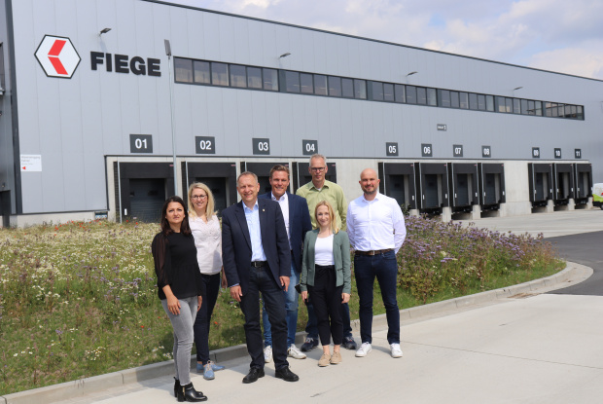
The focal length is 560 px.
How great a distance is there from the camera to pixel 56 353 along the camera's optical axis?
6.37m

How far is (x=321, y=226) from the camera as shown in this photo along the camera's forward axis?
20.9 feet

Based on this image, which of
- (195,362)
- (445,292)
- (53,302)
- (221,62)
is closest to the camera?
(195,362)

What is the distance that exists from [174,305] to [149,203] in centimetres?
2190

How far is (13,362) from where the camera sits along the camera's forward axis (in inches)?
241

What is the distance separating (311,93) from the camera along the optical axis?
31406 mm

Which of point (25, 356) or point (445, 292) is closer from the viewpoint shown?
point (25, 356)

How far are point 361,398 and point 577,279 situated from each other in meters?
8.46

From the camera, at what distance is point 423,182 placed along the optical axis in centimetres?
3669

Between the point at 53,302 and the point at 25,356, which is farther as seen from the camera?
the point at 53,302

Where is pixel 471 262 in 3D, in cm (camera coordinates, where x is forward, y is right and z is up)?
(1095, 330, -117)

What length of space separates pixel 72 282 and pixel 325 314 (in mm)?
4485

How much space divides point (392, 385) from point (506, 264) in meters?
7.73

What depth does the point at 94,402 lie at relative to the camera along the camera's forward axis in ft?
17.7

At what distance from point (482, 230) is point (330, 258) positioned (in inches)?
329

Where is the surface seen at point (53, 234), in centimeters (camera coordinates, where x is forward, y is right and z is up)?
(1700, -747, -97)

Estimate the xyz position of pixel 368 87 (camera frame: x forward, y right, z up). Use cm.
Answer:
(3412, 403, 695)

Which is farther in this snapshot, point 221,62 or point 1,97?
point 221,62

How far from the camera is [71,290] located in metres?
8.45

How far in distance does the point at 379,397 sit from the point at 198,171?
2268cm

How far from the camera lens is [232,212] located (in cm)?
588

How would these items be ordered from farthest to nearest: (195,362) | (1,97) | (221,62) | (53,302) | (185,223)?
(221,62) > (1,97) > (53,302) > (195,362) > (185,223)

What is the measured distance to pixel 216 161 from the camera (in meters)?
27.5
